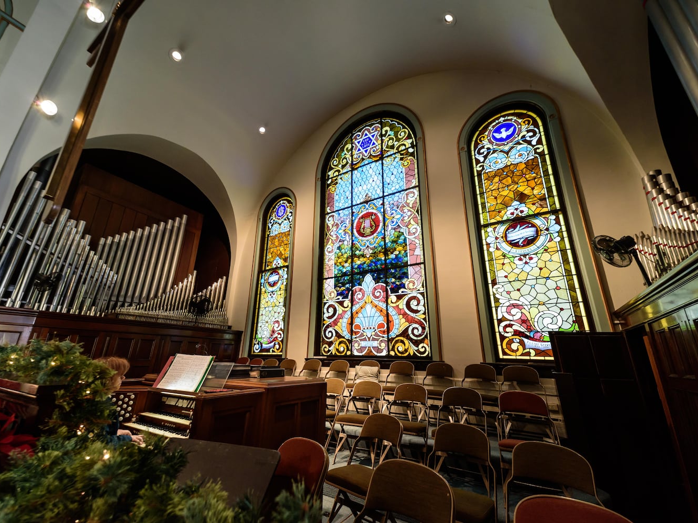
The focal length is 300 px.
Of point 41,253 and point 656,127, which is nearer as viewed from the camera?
point 656,127

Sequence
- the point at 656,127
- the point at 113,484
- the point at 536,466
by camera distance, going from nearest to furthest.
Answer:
the point at 113,484 < the point at 536,466 < the point at 656,127

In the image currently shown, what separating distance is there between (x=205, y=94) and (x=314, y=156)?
7.96 feet

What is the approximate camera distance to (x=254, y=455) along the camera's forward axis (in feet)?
3.95

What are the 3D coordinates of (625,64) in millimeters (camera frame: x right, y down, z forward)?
(2719, -1947, 3002)

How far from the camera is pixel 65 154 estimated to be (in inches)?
102

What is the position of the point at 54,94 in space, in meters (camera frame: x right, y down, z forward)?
(-3.87, -2.19, 3.85)

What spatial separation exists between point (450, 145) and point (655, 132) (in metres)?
2.60

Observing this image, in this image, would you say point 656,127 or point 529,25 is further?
point 529,25

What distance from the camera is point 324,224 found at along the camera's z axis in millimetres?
6244

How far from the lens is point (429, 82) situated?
5.86 meters

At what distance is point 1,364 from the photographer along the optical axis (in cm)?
136

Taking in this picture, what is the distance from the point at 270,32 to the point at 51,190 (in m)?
4.44

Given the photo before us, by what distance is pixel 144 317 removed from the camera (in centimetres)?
488

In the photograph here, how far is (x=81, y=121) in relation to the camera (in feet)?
9.18

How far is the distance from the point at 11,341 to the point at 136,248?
2606 mm

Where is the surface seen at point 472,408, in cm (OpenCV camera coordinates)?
(134, 160, 329)

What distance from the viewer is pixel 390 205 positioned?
5.57 m

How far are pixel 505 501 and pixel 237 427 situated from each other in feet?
5.60

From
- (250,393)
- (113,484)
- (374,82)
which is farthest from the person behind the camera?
(374,82)

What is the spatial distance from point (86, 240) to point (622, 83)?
737 centimetres

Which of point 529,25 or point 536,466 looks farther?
point 529,25

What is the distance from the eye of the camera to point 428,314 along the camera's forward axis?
4.59 meters
